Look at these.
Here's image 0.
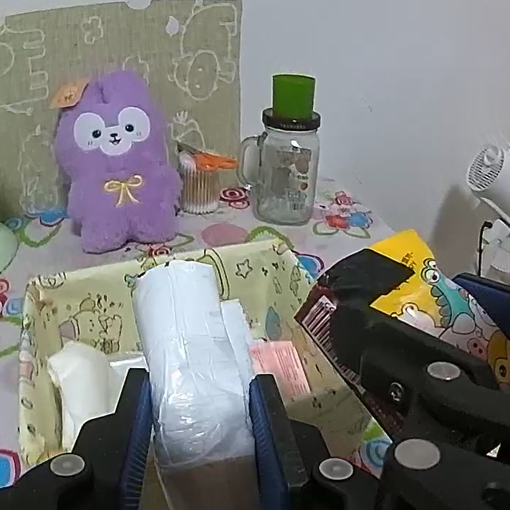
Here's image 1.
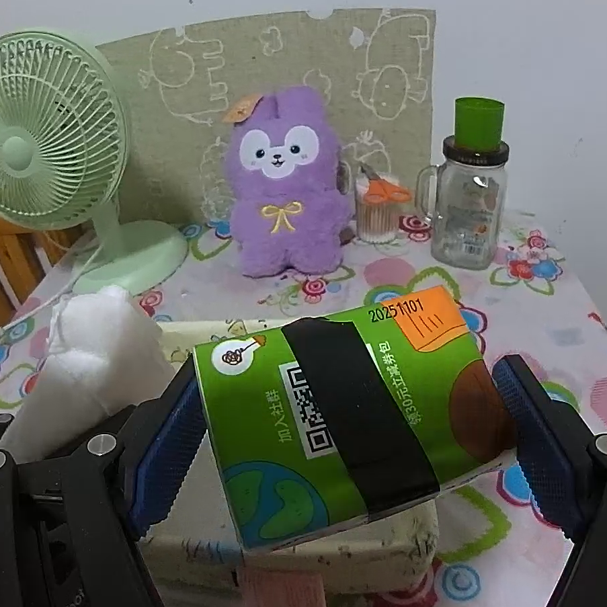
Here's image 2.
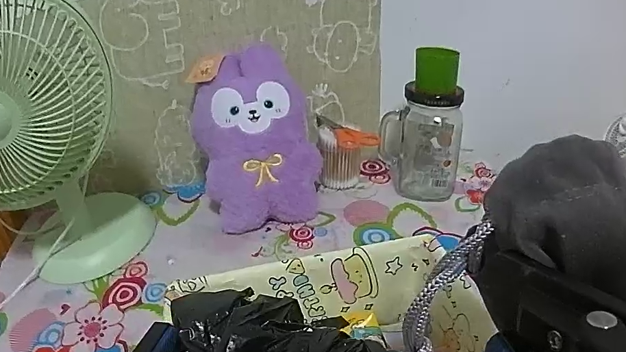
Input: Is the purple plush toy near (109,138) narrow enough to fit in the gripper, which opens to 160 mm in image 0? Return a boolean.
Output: true
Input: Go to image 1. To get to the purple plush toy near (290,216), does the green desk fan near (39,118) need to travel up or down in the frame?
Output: down
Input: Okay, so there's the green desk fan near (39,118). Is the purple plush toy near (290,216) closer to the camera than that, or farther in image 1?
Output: farther
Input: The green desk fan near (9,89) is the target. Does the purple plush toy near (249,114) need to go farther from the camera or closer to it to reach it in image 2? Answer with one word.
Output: closer
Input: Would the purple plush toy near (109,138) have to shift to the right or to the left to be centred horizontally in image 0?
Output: right
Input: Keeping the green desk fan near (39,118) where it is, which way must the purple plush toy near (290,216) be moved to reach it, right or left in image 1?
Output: left
